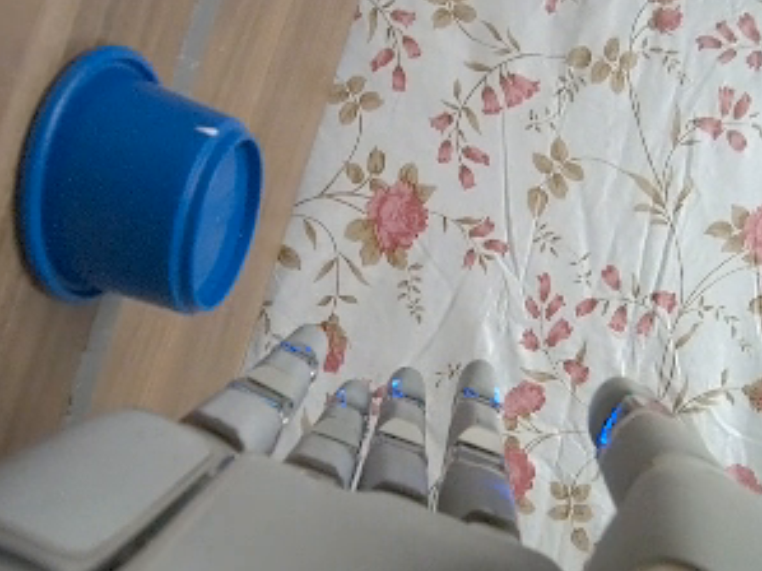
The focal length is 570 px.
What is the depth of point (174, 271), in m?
0.178
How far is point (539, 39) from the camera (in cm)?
53.1
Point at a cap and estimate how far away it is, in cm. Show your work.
Location: (133, 182)
Edge pixels: (20, 167), (261, 190)
Apparent span = sqrt((261 - 20)^2 + (190 - 167)^2) = 242 px
True span: about 7.8 cm
Depth = focal length * true span / apparent span = 570 * 7.8 / 242 = 18.4 cm
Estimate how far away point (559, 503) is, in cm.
53.6
